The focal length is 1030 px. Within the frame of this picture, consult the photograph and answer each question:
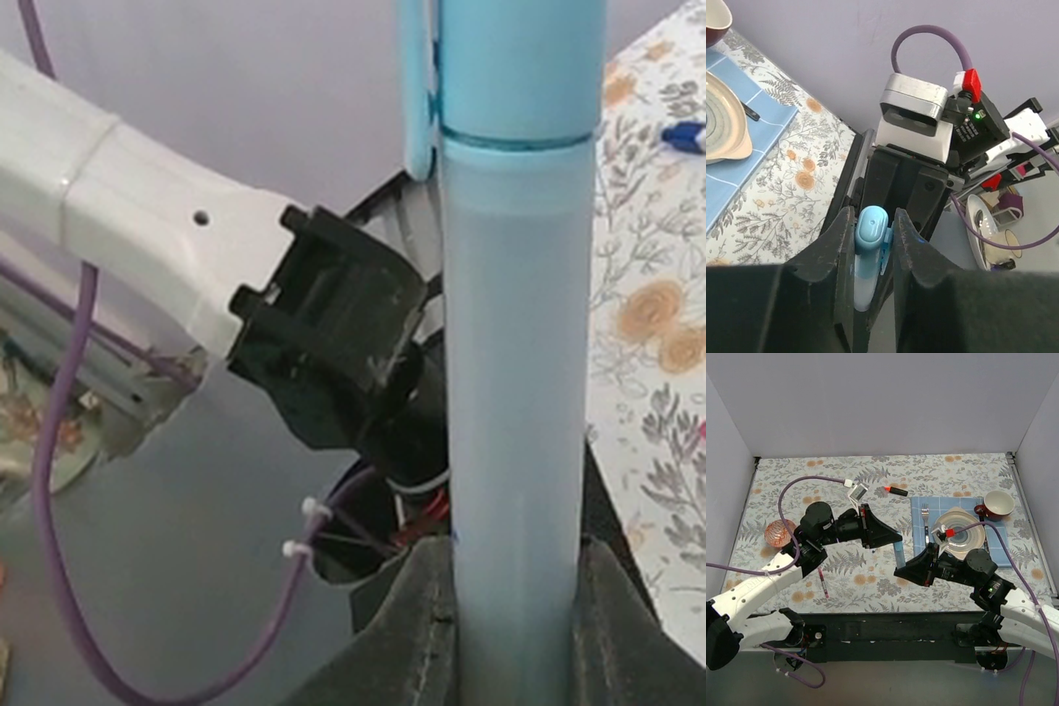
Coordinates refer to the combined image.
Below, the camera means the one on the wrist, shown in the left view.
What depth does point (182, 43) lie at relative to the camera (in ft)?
2.389

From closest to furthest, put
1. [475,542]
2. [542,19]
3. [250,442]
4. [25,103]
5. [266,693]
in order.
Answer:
[542,19]
[475,542]
[25,103]
[266,693]
[250,442]

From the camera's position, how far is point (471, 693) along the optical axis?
0.120 m

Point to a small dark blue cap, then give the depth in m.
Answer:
[684,134], 0.567 m

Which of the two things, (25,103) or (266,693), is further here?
(266,693)

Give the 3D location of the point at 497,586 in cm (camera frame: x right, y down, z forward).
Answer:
(1.6, 2.6, 11.1)

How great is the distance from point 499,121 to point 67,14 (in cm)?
68.3

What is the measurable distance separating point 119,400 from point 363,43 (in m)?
0.333

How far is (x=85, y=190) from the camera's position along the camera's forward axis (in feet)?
1.459

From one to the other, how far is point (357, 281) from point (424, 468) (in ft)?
0.345

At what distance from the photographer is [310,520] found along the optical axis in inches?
23.40

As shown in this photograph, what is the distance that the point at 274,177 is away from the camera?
2.595 feet

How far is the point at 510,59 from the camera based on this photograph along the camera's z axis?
84mm

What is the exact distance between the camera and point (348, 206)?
0.807m

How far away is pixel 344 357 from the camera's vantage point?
1.482ft

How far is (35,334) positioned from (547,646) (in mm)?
740

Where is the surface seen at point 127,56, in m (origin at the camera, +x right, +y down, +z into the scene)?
(-0.145, -0.194, 0.731)

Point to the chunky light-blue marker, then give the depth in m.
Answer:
(523, 447), 0.102 m

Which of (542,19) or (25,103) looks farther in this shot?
(25,103)
